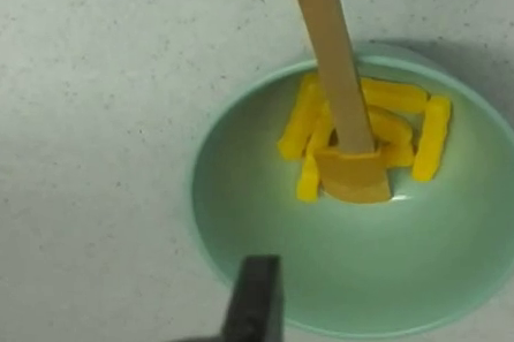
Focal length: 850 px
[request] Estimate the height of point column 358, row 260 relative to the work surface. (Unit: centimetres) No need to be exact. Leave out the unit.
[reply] 4
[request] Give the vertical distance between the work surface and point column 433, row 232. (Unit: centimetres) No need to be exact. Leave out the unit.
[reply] 3
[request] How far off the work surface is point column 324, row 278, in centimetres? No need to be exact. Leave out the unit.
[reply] 5
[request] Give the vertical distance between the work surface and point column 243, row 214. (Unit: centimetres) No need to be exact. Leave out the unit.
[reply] 5
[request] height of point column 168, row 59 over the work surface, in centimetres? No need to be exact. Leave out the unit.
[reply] 0
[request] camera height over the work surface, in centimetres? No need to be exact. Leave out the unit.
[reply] 41
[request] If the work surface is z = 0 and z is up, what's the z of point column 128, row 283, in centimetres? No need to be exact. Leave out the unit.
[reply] 0
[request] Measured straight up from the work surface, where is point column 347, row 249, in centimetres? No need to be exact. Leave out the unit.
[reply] 3
